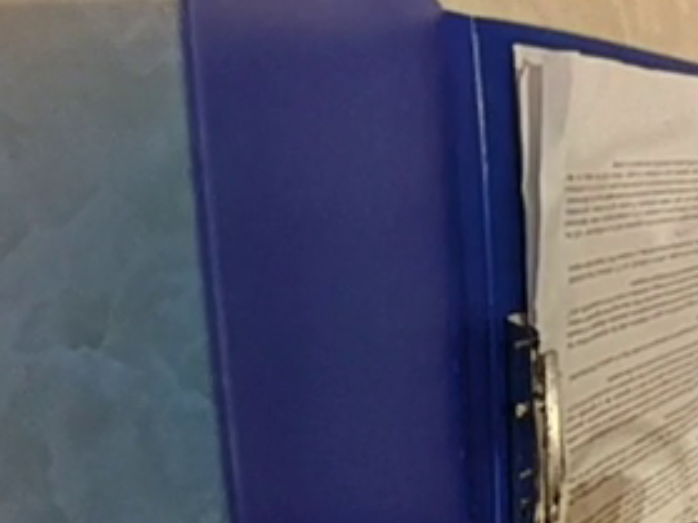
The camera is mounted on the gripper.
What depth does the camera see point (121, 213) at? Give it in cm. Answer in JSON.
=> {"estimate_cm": 19.2}
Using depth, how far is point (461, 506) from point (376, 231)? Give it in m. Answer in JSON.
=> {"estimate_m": 0.103}
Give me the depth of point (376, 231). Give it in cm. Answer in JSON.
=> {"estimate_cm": 24.9}
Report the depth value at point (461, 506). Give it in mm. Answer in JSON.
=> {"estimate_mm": 282}
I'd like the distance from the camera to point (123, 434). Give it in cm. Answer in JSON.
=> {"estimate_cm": 19.2}
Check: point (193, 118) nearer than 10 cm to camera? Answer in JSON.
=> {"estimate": false}
